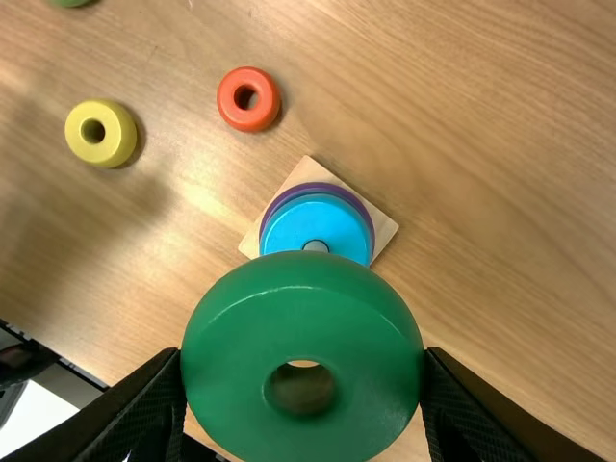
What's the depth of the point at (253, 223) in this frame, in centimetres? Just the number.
28.6

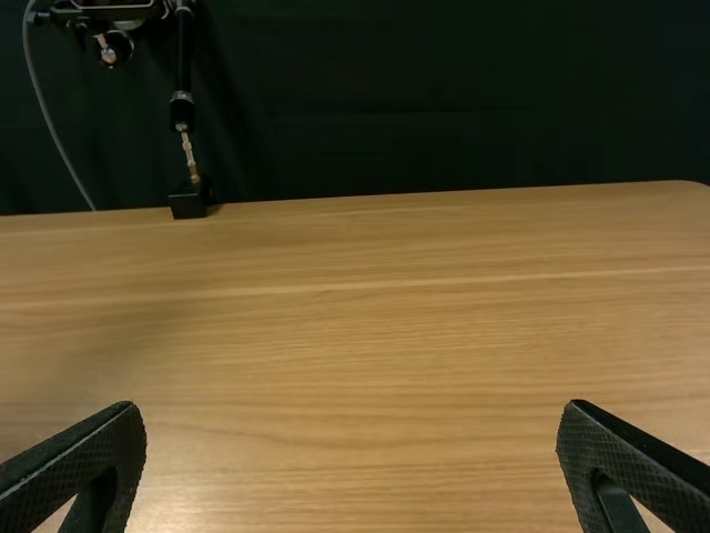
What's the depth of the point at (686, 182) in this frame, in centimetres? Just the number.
58.5

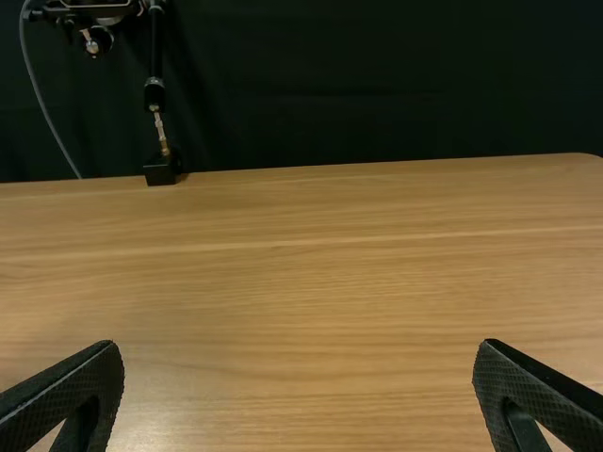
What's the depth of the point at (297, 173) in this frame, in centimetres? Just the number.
58.7

